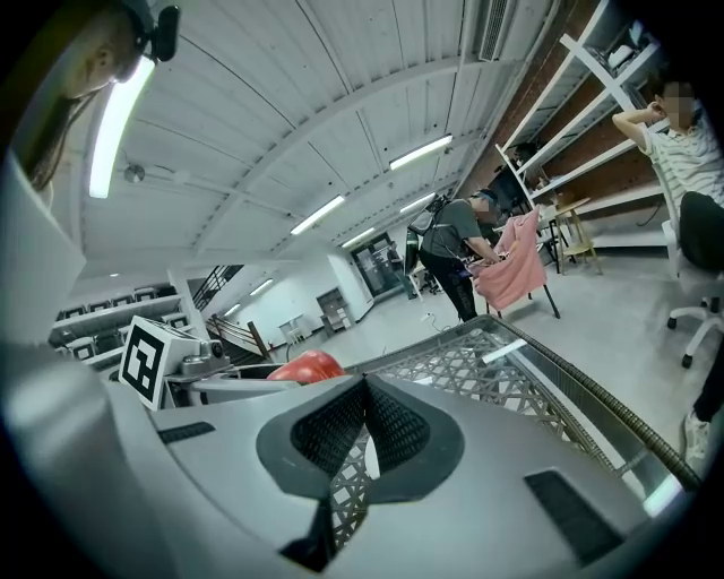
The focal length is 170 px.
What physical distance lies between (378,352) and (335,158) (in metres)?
3.097

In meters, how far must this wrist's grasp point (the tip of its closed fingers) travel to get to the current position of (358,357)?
2.631

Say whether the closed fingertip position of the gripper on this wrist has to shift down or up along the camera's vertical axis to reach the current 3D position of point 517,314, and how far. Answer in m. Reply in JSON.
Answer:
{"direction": "down", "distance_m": 0.206}

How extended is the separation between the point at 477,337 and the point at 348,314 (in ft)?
15.139

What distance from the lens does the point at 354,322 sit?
4.910m

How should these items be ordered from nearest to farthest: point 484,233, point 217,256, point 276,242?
1. point 217,256
2. point 484,233
3. point 276,242

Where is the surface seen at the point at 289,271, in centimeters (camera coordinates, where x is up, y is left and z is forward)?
(53.6, 231.3, 490.2)

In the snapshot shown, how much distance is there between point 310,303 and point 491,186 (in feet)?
18.228

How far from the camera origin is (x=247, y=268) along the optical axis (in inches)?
178.65

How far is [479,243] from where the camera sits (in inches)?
43.51

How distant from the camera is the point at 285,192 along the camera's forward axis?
8.349 feet

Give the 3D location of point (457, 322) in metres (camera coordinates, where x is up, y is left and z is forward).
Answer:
(-0.427, -1.184, 2.011)

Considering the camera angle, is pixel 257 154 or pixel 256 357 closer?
pixel 257 154

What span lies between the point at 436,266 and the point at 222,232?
11.436 ft

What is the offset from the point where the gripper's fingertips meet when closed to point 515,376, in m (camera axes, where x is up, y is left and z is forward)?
(-0.087, -0.249, 0.098)

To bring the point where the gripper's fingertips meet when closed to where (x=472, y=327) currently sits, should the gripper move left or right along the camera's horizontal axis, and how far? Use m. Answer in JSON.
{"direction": "right", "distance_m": 0.298}

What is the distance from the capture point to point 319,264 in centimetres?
476.0

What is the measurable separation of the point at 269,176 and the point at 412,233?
223.0 centimetres

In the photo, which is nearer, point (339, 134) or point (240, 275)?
point (339, 134)

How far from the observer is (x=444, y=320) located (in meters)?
2.299

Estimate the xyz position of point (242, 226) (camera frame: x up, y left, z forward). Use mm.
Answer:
(1183, 2303, 2694)

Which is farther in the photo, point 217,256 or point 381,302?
point 381,302

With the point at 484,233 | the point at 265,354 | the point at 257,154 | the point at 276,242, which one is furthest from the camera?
the point at 265,354

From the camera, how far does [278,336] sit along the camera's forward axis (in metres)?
5.074

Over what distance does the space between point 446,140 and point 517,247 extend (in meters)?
2.590

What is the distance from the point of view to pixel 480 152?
2987 millimetres

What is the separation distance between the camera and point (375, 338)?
3039 millimetres
